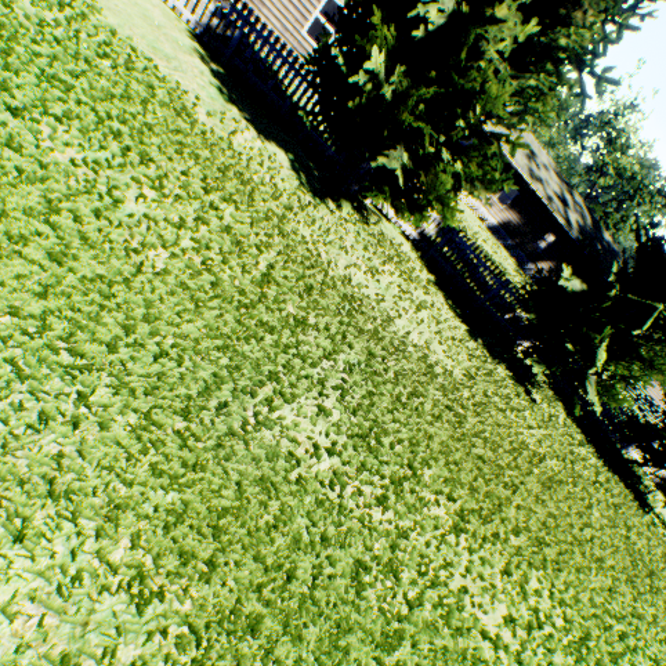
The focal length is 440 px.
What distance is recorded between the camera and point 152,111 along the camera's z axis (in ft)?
22.8

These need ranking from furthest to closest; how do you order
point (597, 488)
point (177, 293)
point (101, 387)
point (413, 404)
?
point (597, 488) → point (413, 404) → point (177, 293) → point (101, 387)

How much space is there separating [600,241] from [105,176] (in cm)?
4110

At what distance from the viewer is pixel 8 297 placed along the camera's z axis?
11.0ft

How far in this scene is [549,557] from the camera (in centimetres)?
670

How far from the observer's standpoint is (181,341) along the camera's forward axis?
423 centimetres

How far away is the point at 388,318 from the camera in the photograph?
28.1 ft

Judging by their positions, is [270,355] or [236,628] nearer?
[236,628]

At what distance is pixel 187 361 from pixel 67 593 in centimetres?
217

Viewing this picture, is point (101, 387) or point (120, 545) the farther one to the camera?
point (101, 387)

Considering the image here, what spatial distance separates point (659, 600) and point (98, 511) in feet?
39.6

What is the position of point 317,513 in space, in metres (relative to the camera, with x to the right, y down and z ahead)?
(-0.15, 1.71, 4.00)

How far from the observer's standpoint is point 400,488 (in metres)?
5.20

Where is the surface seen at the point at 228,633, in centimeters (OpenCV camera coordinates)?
(-70, 204, 281)

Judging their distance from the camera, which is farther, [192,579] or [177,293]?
[177,293]

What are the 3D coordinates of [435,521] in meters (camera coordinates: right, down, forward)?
(1.28, 2.36, 5.27)

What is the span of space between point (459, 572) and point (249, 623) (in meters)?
3.04

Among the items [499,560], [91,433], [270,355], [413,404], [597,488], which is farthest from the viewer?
[597,488]

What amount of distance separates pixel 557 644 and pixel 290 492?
4.43 meters

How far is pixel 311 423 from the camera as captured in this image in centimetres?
487

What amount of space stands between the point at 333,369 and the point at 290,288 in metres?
1.33

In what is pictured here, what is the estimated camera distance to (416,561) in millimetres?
4501

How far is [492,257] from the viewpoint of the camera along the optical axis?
27.3 meters
